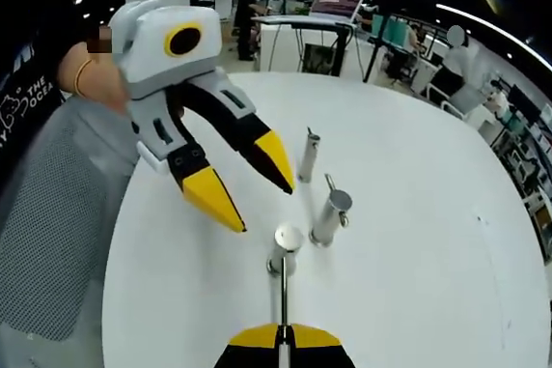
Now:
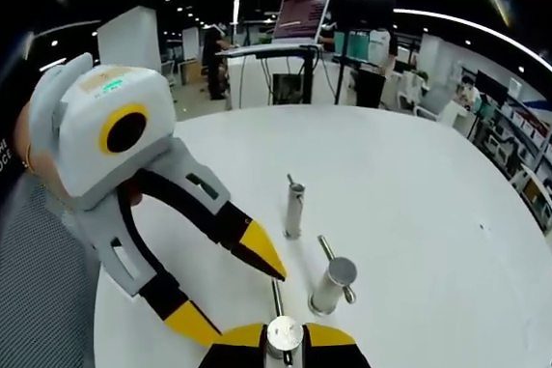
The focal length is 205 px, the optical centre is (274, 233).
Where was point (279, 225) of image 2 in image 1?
[293, 170]
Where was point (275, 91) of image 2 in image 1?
[306, 59]
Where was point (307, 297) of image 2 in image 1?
[308, 229]
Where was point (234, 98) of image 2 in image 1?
[264, 60]
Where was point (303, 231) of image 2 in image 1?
[313, 178]
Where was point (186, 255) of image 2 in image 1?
hidden
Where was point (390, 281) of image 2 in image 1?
[384, 235]
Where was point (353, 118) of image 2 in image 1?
[377, 96]
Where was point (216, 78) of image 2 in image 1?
[247, 40]
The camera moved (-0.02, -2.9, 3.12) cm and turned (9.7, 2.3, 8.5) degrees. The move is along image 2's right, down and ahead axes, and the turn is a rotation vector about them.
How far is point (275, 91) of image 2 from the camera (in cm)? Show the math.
Same point in image 1: (306, 59)
Lens distortion: too large to triangulate
Depth by eye ≈ 174.0 cm
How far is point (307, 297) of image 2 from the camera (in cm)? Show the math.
Same point in image 1: (308, 229)
Lens distortion: small
With the camera's turn undone = (308, 229) rotated by (-9.7, -2.3, -8.5) degrees = (301, 259)
Shift in y = 259 - 297 = -38 px
Pixels from centre = 259 - 233 = 26 px
Depth = (focal length * move down - pixels from centre * move ahead) / shift = (205 * (-2.9) - 26 * 3.12) / (-38) = (-594.5 - 81.12) / (-38) = -675.62 / (-38) = 17.8 cm
